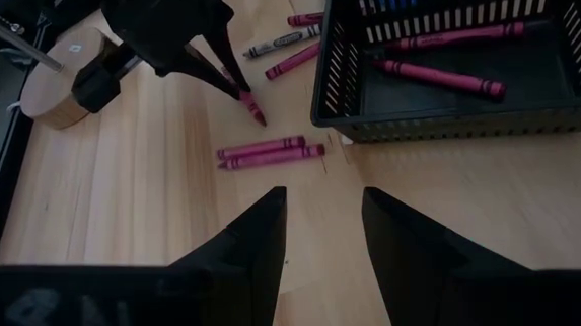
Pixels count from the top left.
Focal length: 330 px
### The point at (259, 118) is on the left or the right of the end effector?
left

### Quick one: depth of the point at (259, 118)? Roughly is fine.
approx. 27 centimeters

